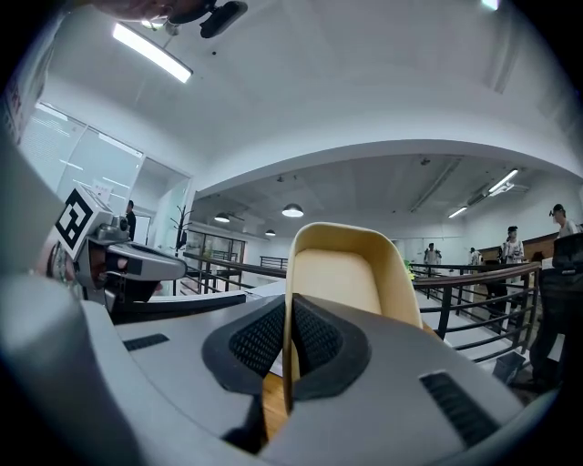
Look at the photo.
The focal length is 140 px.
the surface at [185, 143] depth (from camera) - 1772 millimetres
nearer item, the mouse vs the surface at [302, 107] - not visible
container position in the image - [339, 272]
